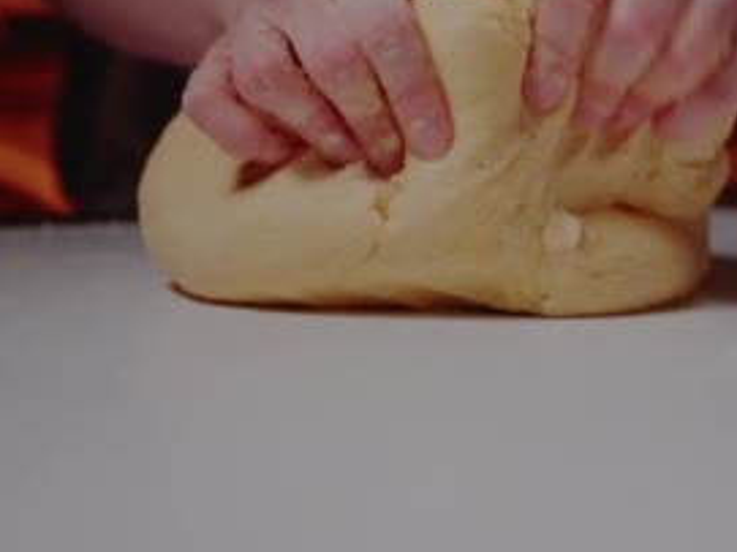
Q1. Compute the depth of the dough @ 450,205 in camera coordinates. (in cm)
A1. 126.1 cm

